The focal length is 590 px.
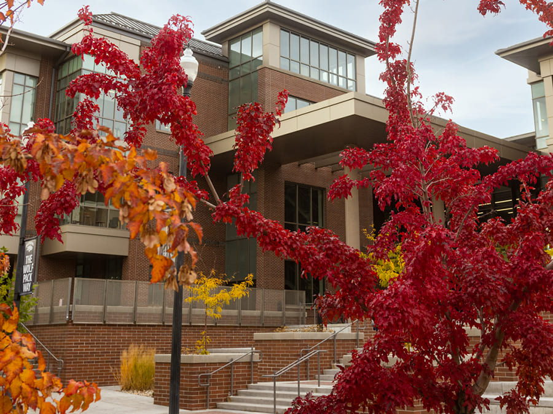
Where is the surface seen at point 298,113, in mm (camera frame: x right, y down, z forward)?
(1091, -4656, 29344)

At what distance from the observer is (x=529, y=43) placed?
1220 inches

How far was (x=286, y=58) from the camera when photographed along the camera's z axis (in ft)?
120

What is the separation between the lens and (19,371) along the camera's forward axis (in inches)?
98.3

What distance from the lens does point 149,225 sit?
8.06 ft

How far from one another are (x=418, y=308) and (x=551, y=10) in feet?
14.0

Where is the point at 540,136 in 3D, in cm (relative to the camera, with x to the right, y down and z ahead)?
(1442, -384, 3206)

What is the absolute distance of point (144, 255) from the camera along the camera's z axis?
1259 inches

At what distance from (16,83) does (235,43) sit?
13.5m

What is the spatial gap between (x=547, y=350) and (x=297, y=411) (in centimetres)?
240

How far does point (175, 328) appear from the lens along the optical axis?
33.0 feet

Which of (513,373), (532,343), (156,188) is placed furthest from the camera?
(513,373)

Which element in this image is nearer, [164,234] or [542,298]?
[164,234]

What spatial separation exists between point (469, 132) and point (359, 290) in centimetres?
2633

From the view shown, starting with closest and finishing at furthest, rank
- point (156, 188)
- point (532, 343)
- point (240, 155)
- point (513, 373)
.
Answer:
1. point (156, 188)
2. point (532, 343)
3. point (240, 155)
4. point (513, 373)

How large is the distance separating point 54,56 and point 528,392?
3188cm

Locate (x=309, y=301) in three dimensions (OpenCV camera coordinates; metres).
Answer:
(1.95, 5.64, 34.88)

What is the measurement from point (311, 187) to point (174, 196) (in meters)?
35.1

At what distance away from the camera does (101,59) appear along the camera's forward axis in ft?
23.1

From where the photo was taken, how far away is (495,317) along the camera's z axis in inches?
244

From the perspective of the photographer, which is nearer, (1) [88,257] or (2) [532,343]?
(2) [532,343]

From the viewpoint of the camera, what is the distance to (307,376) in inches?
690

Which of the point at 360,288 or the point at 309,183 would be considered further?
the point at 309,183
